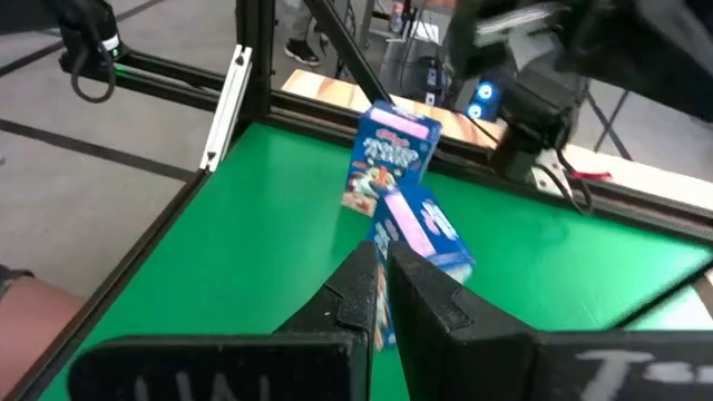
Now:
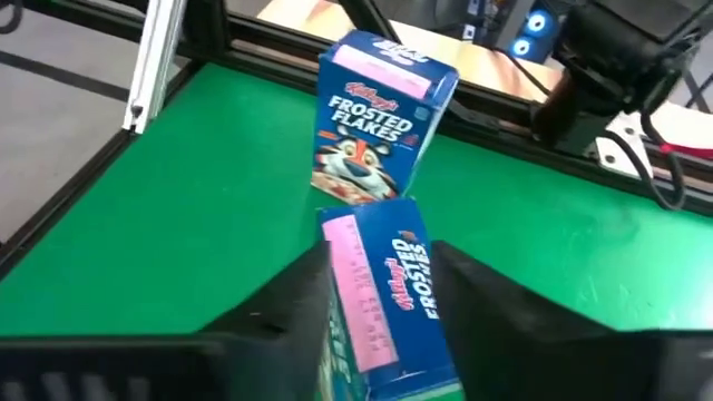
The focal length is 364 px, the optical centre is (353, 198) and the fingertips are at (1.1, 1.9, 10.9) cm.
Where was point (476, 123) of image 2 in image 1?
[450, 161]
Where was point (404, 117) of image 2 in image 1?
[413, 150]
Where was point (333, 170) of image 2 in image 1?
[361, 190]
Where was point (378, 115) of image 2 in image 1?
[395, 149]
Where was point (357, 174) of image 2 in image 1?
[378, 191]
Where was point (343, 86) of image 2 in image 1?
[374, 131]
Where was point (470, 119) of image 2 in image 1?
[446, 159]
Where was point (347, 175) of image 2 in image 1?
[370, 193]
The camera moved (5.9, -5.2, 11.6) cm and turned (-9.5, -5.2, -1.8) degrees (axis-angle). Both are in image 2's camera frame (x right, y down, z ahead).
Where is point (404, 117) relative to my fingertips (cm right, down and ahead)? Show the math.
Same point in image 1: (413, 150)
Lens distortion: small
With the camera's turn undone = (413, 150) rotated by (9.5, 5.2, 1.8) degrees = (453, 88)
Parallax in x = 453 − 404 = 49 px
Pixels from centre = 453 − 353 = 100 px
Depth = (focal length × move right − pixels from centre × move ahead) ÷ parallax = (364 × 5.9 − 100 × 11.6) ÷ 49 = (2147.6 − 1160) ÷ 49 = 987.6 ÷ 49 = 20.2 cm
Right of the camera = (x − centre x) × depth ÷ focal length = (404 − 353) × 20.2 ÷ 364 = 2.8 cm
Down from the camera = (y − centre y) × depth ÷ focal length = (117 − 198) × 20.2 ÷ 364 = -4.5 cm
From the fingertips = (right, down, depth) − fingertips = (2.8, -4.5, 20.2) − (1.1, 1.9, 10.9) = (1.7, -6.4, 9.3) cm
Between the fingers? no
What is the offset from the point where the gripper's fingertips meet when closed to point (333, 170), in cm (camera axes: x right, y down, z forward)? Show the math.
Same point in image 1: (361, 190)
Lens distortion: small
With the camera's turn undone = (361, 190) rotated by (9.5, 5.2, 1.8) degrees = (396, 129)
Parallax in x = 396 − 333 = 63 px
Pixels from centre = 396 − 353 = 43 px
Depth = (focal length × move right − pixels from centre × move ahead) ÷ parallax = (364 × 5.9 − 43 × 11.6) ÷ 63 = (2147.6 − 498.8) ÷ 63 = 1648.8 ÷ 63 = 26.2 cm
Right of the camera = (x − centre x) × depth ÷ focal length = (333 − 353) × 26.2 ÷ 364 = -1.4 cm
Down from the camera = (y − centre y) × depth ÷ focal length = (170 − 198) × 26.2 ÷ 364 = -2.0 cm
From the fingertips = (right, down, depth) − fingertips = (-1.4, -2.0, 26.2) − (1.1, 1.9, 10.9) = (-2.5, -3.9, 15.3) cm
Between the fingers? no
